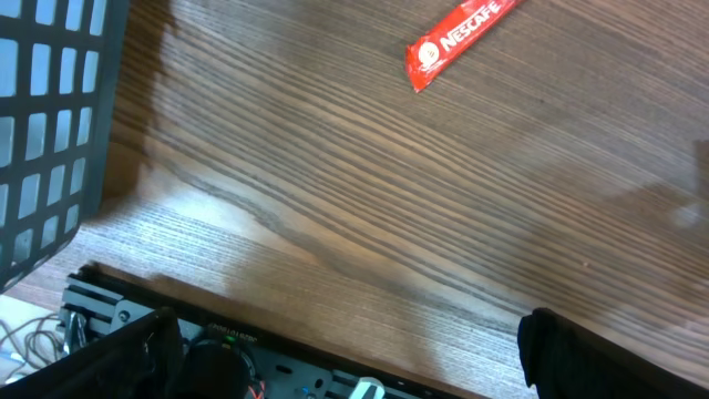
sensor-to-surface at (599, 140) distance: 29.6 centimeters
distance camera to the surface at (254, 40): 27.6 centimeters
the surface at (356, 171) depth estimate: 30.4 centimeters
